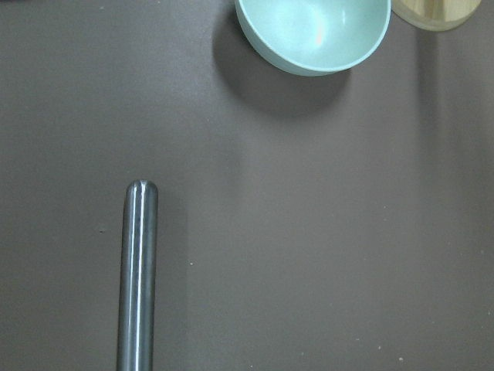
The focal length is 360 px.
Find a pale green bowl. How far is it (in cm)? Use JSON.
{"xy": [309, 38], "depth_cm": 32.7}
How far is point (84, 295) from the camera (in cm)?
27.2
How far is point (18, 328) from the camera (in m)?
0.26
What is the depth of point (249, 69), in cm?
32.0
